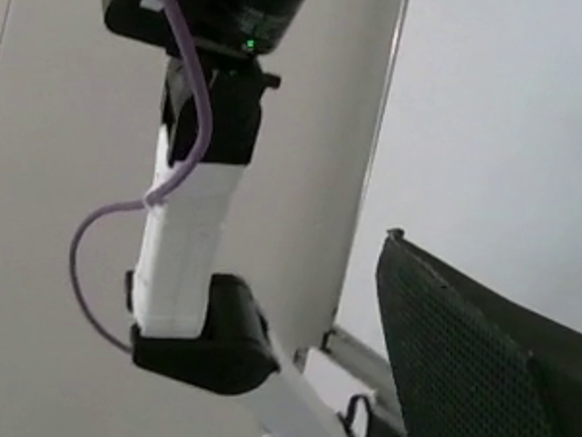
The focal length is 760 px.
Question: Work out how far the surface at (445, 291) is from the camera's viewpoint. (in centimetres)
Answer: Approximately 11.5 cm

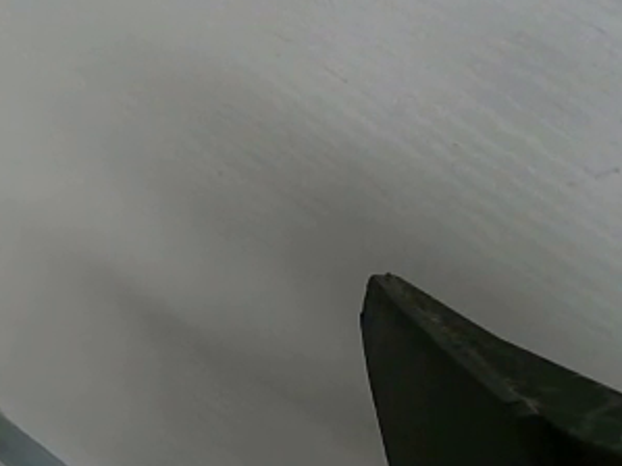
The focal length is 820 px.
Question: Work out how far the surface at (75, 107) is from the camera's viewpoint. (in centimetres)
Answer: Approximately 26.7 cm

